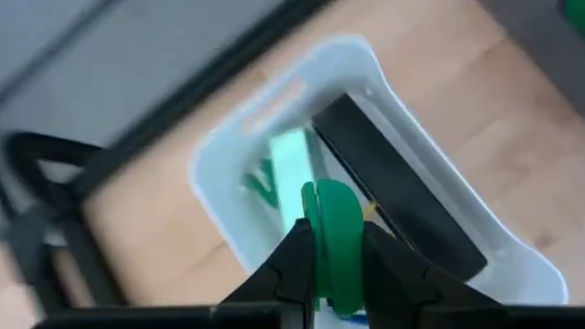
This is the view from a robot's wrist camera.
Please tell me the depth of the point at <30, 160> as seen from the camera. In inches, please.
12.6 inches
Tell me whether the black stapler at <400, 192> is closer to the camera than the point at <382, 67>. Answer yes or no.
yes
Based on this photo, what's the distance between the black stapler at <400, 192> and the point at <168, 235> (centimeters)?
21.5 centimeters
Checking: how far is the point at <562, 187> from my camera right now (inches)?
8.9 inches
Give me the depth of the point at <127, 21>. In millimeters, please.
1199 millimeters
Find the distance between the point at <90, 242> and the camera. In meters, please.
0.326 meters
